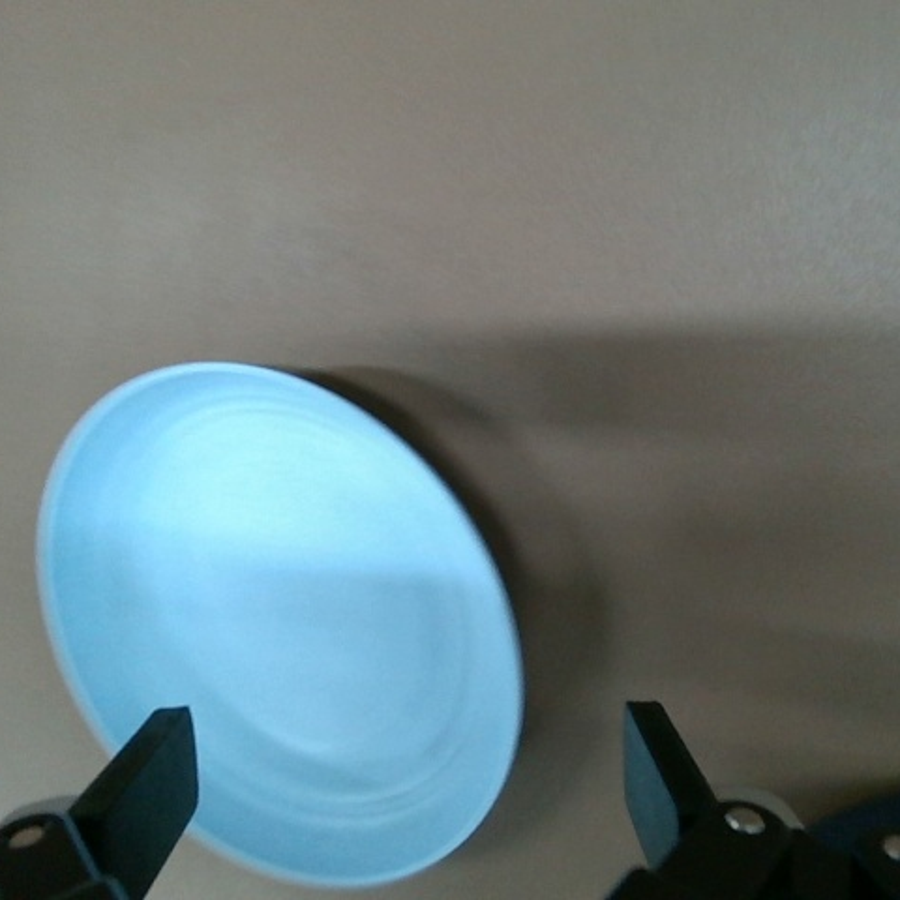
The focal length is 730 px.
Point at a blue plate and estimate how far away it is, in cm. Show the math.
Position in the image: (282, 617)
Edges: (77, 426), (485, 816)
Span in the image = √((485 - 77)² + (816 - 426)²) = 564 px
Actual span ≈ 19.9 cm
Distance from the camera = focal length × actual span / span in the image = 730 × 19.9 / 564 = 25.8 cm
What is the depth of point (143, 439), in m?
0.273
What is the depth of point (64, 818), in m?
0.110
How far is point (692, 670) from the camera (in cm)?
22.5
